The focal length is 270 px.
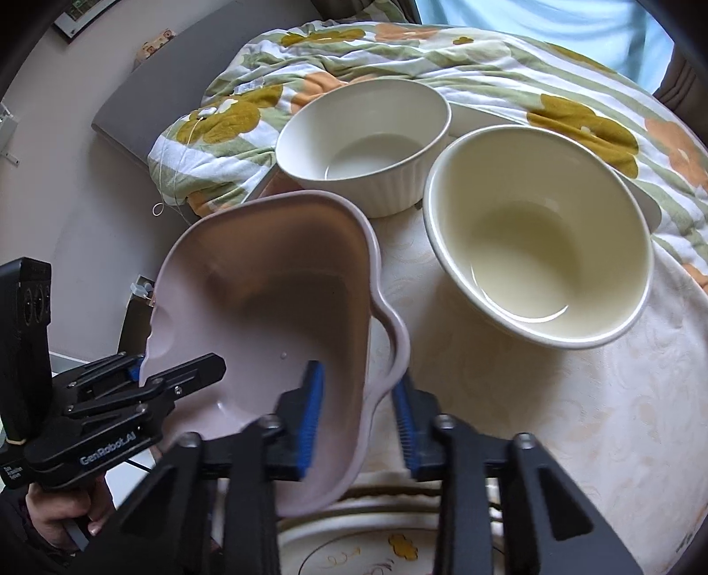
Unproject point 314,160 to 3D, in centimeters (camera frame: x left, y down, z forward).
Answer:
(2.9, -10.1, 17.6)

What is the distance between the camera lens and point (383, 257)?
166 millimetres

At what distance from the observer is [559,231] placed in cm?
12.7

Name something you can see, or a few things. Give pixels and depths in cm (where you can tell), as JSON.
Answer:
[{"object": "patterned plate", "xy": [398, 544]}, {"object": "round table", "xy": [575, 420]}, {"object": "cream bowl", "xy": [540, 230], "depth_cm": 13.3}, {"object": "ribbed white bowl", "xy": [363, 146], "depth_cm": 19.2}, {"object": "pink dish", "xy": [266, 301], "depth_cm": 17.7}]

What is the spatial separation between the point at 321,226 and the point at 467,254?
8.3 centimetres

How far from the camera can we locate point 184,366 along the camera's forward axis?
0.13 m

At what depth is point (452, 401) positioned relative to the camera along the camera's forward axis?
0.13 metres

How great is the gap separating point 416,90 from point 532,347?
0.18 m

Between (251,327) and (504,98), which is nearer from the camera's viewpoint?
(251,327)

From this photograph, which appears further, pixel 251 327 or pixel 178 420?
pixel 251 327

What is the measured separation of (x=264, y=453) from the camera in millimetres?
65

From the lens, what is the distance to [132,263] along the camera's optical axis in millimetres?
828

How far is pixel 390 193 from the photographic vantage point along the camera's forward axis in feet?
0.47

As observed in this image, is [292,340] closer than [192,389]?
No

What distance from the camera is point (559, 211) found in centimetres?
12.2

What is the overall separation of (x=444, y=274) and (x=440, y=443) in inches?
4.03

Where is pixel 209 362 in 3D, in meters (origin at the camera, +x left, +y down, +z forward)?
(0.085, 0.036, 0.140)

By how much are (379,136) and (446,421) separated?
0.21 metres
